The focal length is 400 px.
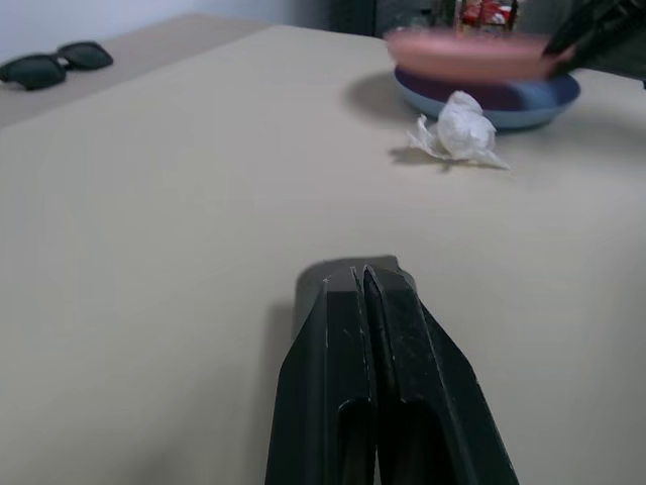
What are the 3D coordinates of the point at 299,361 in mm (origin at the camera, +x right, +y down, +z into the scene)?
(-4, 19, 64)

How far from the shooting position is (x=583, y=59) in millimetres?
338

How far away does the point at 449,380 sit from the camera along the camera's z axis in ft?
0.20

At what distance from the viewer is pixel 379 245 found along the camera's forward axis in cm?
24.7

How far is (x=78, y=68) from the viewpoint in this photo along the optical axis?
1.696ft

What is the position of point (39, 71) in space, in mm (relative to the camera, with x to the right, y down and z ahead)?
(-338, -206, 468)

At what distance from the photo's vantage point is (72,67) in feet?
1.71

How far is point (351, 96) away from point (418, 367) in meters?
0.41

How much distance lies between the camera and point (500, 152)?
1.108 feet

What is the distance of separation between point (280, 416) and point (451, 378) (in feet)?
0.09

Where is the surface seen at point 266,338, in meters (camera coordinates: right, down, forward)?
(-0.028, 0.046, 0.195)

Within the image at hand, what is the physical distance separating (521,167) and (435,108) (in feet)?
0.33

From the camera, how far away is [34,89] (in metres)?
0.47

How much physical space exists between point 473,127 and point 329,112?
0.14 meters

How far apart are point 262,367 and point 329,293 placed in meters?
0.12

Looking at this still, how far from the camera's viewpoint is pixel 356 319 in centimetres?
7.0

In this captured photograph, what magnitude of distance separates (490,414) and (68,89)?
0.57 meters

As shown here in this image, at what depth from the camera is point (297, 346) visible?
0.222ft
